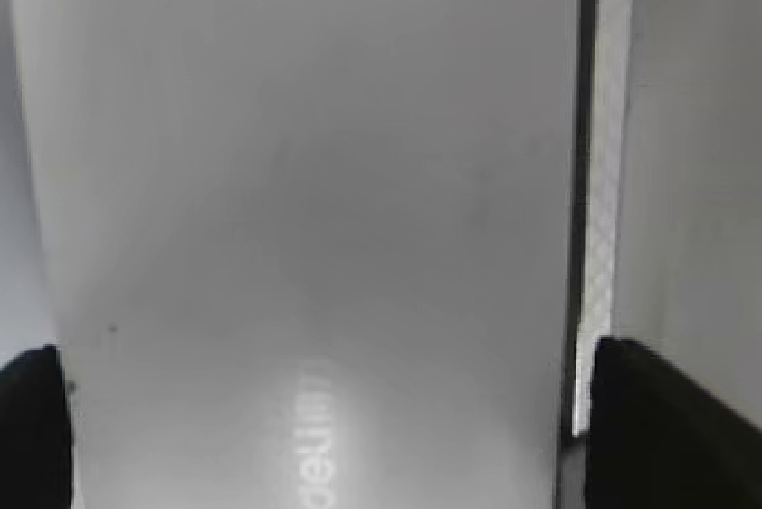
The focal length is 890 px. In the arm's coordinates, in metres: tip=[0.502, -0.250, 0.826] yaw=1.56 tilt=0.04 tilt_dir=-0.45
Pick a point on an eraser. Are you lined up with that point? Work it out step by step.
Eraser: at (323, 395)
Going straight down, the gripper lands at: (326, 403)
Error right in the picture ≈ 0.000 m
Error up in the picture ≈ 0.005 m
Picture right, in the arm's axes = (cos(yaw), sin(yaw)) = (cos(1.56), sin(1.56)) = (0.011, 1.000)
Picture up, in the arm's axes = (-sin(yaw), cos(yaw)) = (-1.000, 0.011)
Move = error right × picture right + error up × picture up = 0.000 × (0.011, 1.000) + 0.005 × (-1.000, 0.011) = (-0.005, 0.000) m
Target = tip + move = (0.502, -0.250) + (-0.005, 0.000) = (0.497, -0.250) m
Distance to move = √((-0.005)² + 0.000²) = 0.005 m
Lined up (within 0.02 m)? 0.005 < 0.02, so yes
